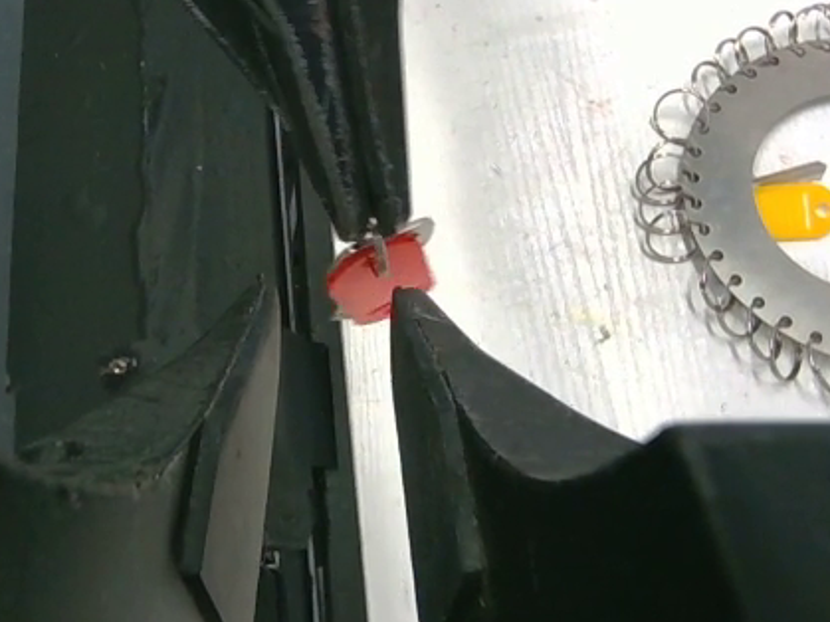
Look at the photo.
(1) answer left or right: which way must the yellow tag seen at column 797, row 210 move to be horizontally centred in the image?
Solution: Left.
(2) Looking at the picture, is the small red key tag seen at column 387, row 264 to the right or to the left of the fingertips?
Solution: Right.
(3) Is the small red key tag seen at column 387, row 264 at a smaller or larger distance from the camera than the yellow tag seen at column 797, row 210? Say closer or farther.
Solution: Closer.
